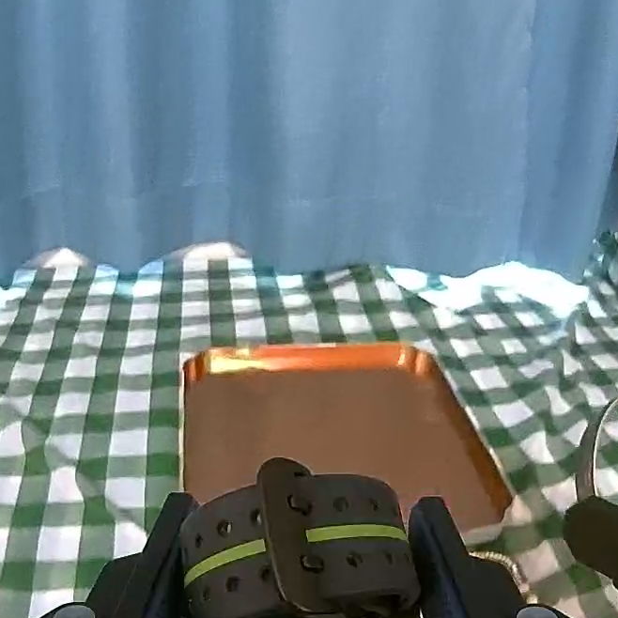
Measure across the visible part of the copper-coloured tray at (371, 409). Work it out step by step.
Physical span ≈ 27.3 cm
Opposite edges: (182, 409), (483, 442)
Span in the image = sqrt((483 - 182)^2 + (442 - 409)^2) = 303 px
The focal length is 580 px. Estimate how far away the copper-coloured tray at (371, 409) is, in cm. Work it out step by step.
Depth = focal length * physical span / span in the image = 580 * 27.3 / 303 = 52.3 cm
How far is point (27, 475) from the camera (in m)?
0.437
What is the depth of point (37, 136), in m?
0.622
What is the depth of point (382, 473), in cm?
47.1
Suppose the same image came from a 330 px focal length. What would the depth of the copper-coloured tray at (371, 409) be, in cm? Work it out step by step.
Depth = focal length * physical span / span in the image = 330 * 27.3 / 303 = 29.7 cm
